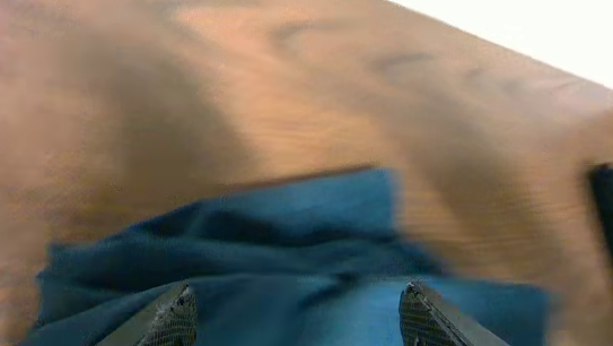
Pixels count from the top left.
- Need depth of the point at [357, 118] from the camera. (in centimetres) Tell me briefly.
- About 30.2 centimeters from the camera.
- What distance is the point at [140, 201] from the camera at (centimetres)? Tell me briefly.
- 19.6 centimeters from the camera.
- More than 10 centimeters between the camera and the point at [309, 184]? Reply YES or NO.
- YES.
